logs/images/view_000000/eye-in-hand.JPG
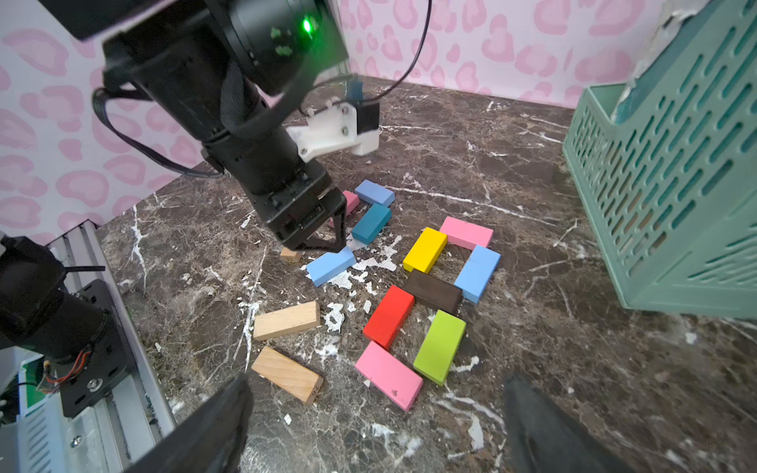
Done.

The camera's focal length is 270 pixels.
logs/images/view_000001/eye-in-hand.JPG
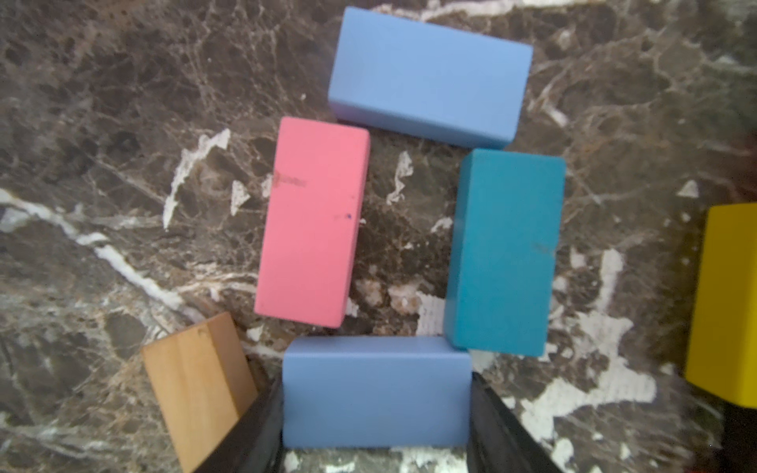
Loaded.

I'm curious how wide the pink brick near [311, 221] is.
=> roughly 30 mm
